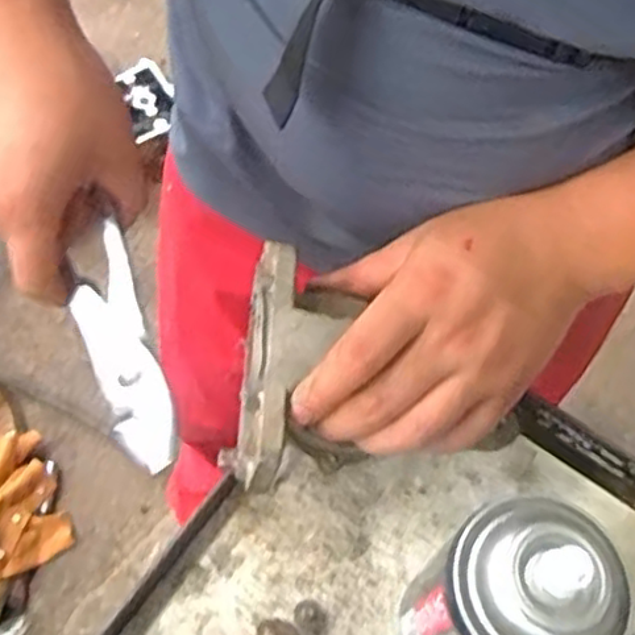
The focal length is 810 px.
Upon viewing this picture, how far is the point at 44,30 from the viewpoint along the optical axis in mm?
354

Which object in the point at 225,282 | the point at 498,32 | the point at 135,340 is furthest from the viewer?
the point at 225,282

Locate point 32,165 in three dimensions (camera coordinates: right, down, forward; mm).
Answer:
(-130, -69, 359)

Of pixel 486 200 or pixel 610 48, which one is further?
pixel 486 200

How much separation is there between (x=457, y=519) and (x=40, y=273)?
0.793 feet

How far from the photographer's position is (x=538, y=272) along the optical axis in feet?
1.206

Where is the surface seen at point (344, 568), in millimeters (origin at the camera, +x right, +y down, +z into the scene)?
(13, 123, 411)

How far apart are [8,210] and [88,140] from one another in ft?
0.165

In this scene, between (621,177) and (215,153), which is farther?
(215,153)

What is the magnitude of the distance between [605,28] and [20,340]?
51.04 inches

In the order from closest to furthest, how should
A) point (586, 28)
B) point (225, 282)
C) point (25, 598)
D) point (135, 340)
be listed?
point (586, 28) < point (135, 340) < point (225, 282) < point (25, 598)

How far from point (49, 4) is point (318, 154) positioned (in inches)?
5.58

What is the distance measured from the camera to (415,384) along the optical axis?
0.352 metres

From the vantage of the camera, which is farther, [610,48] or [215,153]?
[215,153]

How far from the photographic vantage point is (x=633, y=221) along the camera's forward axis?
14.44 inches

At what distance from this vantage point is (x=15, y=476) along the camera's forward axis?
1.279 meters

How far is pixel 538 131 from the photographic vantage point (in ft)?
1.142

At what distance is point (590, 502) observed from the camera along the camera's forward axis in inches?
16.70

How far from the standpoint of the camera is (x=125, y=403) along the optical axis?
15.81 inches

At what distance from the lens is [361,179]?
38.9cm

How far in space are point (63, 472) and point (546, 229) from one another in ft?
3.633

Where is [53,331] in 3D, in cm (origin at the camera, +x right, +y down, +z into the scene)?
(-46.5, 2.3, 140.7)

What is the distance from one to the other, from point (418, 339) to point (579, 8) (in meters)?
0.147
